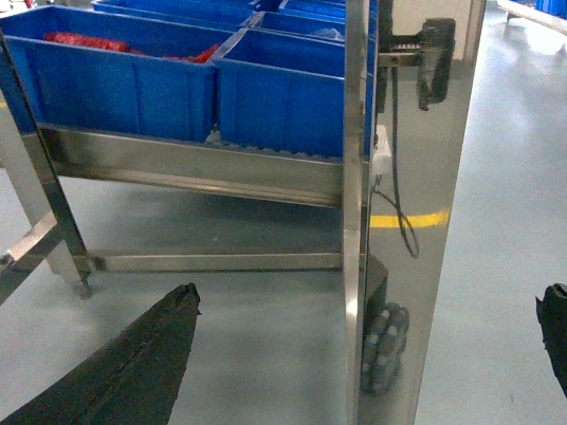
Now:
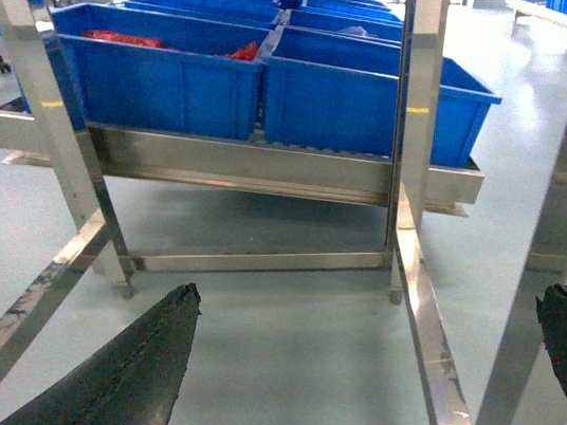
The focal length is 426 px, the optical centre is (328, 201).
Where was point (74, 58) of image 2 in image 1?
[27, 61]
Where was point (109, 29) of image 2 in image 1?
[72, 31]
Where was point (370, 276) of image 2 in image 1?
[327, 277]
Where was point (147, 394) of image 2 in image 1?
on the gripper
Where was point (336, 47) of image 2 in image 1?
[303, 49]
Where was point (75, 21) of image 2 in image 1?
[34, 24]
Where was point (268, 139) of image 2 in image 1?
[224, 140]
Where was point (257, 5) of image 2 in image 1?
[232, 7]
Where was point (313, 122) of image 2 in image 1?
[268, 123]
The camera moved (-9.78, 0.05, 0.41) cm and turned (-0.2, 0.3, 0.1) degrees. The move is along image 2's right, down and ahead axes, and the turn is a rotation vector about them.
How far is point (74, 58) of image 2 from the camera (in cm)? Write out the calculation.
In image 1: (27, 61)
Lens distortion: small
Without the rotation = (27, 61) rotated by (0.2, -0.3, -0.1) degrees = (23, 59)
Disparity in x = 23 - 74 = -51 px
Pixels from centre = 23 - 328 = -305 px
Depth = (focal length * move right - pixels from centre * move ahead) / disparity = (426 * (-9.78) - (-305) * 0.41) / (-51) = (-4166.28 - (-125.05)) / (-51) = -4041.23 / (-51) = 79.2 cm
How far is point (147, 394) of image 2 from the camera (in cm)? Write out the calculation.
In image 1: it moves with the camera, so can't triangulate
Depth by eye ≈ 8.1 cm
